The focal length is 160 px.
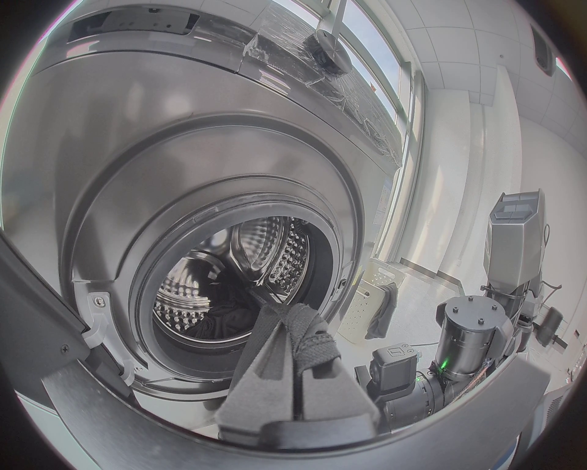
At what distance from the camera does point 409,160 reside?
1619 millimetres

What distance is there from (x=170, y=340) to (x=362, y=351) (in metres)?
0.819

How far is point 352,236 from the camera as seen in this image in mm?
286

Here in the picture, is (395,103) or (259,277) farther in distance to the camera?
(395,103)

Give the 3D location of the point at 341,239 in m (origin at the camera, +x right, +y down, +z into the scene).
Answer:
(0.086, 0.007, 0.272)

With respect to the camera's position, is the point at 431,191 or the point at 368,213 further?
the point at 431,191

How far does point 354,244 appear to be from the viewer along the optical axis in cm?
30.2

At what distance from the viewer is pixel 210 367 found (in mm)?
196

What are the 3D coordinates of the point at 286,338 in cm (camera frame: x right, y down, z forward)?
(-0.3, 4.9, 6.6)

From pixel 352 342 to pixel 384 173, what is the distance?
78.7 cm

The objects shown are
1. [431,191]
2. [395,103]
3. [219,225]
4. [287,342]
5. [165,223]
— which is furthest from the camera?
[431,191]

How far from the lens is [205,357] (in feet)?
0.689

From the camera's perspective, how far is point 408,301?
1.136 meters

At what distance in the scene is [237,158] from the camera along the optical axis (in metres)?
0.120

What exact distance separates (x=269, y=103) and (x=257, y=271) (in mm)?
512

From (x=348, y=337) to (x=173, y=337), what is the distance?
2.547 ft

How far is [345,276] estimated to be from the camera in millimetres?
335

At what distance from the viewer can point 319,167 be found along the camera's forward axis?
177 mm

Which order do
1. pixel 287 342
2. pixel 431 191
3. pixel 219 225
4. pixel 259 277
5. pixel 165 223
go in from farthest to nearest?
1. pixel 431 191
2. pixel 259 277
3. pixel 219 225
4. pixel 165 223
5. pixel 287 342

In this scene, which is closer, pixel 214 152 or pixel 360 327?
pixel 214 152

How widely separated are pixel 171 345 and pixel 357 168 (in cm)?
37.6

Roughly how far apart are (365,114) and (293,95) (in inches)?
4.78

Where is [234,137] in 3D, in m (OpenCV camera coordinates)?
(-0.046, -0.078, 0.110)
